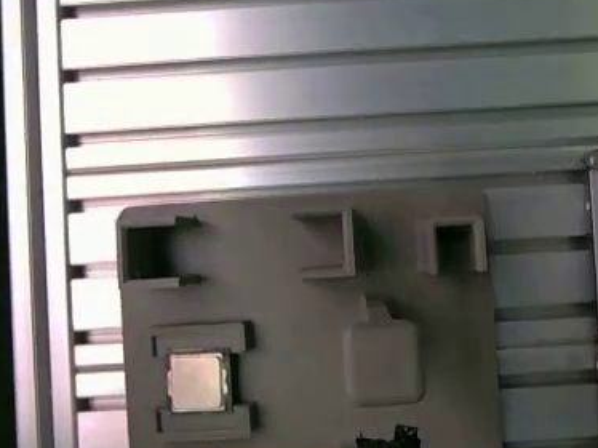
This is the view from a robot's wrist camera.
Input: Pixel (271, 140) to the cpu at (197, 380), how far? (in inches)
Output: 5.8
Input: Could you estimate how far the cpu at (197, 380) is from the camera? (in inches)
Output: 14.4
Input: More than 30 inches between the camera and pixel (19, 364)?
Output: No.
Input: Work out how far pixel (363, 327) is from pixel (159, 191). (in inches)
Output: 7.9
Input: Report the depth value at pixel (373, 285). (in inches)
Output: 14.6
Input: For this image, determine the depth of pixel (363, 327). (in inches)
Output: 9.2
